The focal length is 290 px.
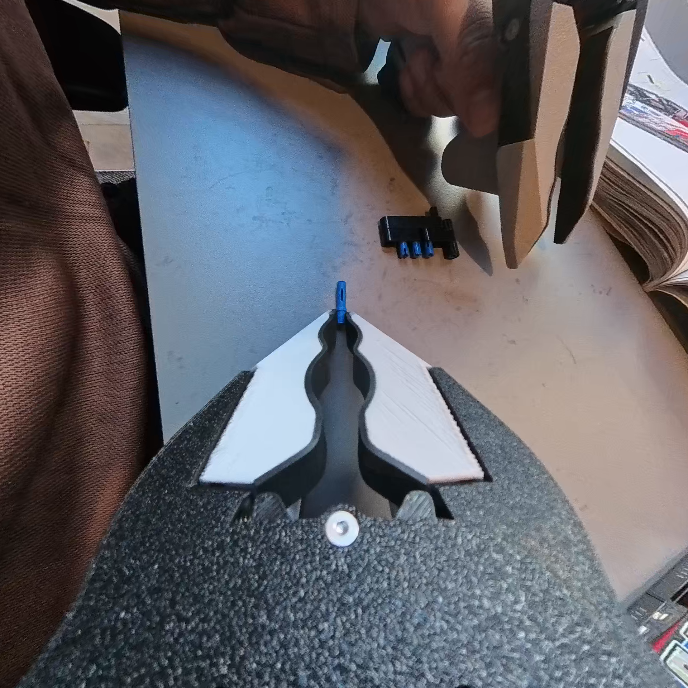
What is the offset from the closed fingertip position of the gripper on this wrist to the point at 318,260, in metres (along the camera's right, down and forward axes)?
(-0.014, -0.033, 0.009)

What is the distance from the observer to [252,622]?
4.1cm

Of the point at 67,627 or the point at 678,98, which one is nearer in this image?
the point at 67,627

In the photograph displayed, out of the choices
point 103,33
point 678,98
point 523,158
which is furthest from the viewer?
point 678,98

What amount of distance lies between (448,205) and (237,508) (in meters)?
0.20

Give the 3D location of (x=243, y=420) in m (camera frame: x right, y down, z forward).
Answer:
(-0.027, 0.021, 0.078)

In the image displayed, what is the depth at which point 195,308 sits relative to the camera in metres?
0.14

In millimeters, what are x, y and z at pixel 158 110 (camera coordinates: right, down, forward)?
(-105, -132, 163)

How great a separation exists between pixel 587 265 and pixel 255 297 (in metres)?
0.23

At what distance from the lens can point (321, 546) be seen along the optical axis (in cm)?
4.9

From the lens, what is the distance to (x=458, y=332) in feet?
0.55

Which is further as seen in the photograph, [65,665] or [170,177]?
[170,177]

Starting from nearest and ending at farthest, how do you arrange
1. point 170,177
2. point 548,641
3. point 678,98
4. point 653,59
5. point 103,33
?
1. point 548,641
2. point 170,177
3. point 103,33
4. point 678,98
5. point 653,59

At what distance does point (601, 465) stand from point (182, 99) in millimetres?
322

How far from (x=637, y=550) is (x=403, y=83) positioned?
303 mm

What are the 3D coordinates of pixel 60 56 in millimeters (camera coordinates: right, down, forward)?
(-186, -188, 189)

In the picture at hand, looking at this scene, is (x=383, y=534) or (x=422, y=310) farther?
(x=422, y=310)

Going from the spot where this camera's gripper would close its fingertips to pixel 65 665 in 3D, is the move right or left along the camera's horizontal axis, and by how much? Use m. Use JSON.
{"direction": "left", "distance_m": 0.038}

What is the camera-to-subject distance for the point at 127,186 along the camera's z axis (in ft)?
0.64

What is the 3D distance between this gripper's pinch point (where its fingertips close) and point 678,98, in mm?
365

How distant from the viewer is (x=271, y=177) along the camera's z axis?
0.552 feet

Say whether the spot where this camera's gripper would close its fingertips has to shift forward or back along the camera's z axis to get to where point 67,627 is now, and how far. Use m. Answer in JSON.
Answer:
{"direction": "back", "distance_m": 0.109}

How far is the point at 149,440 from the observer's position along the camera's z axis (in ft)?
0.42

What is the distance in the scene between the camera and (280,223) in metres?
0.16

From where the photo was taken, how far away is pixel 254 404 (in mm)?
83

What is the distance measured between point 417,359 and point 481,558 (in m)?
0.06

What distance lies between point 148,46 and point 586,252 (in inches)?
12.28
